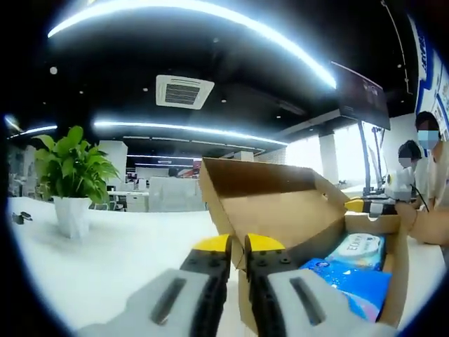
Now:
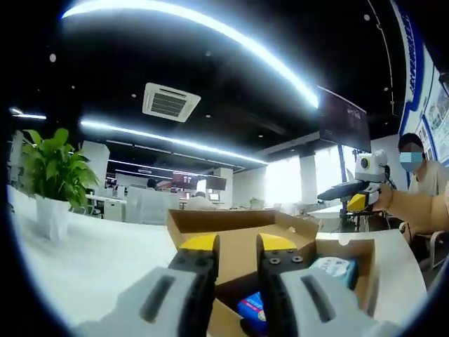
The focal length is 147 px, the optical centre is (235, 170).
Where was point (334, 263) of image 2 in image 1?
[365, 239]
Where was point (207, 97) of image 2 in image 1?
[220, 82]
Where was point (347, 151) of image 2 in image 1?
[367, 128]
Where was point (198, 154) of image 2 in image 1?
[217, 139]
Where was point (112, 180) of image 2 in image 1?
[132, 174]
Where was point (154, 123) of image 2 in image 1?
[169, 114]
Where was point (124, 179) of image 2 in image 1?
[145, 172]
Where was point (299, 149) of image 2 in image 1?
[318, 128]
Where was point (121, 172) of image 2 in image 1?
[141, 165]
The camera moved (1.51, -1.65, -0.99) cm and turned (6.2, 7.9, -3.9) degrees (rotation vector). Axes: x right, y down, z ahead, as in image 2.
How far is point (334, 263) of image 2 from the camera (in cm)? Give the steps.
In image 1: (365, 239)
Lens distortion: too large to triangulate
Depth ≈ 18.8 cm
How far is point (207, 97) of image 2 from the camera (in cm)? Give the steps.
In image 1: (220, 82)
Lens distortion: too large to triangulate
Depth ≈ 242.0 cm
